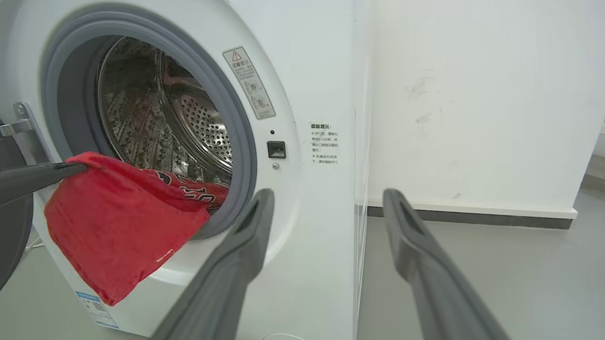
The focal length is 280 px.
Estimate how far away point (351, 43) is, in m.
0.257
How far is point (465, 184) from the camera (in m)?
0.902
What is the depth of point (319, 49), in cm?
26.4
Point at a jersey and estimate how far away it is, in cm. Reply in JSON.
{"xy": [118, 229], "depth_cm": 30.4}
